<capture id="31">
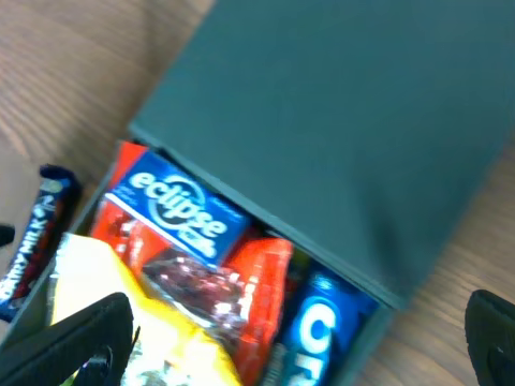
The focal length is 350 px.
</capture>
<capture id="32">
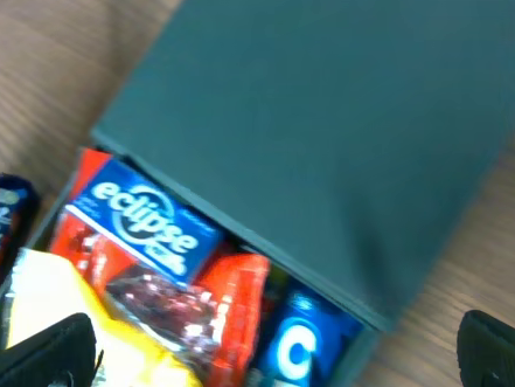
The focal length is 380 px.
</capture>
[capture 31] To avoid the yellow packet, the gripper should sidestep right.
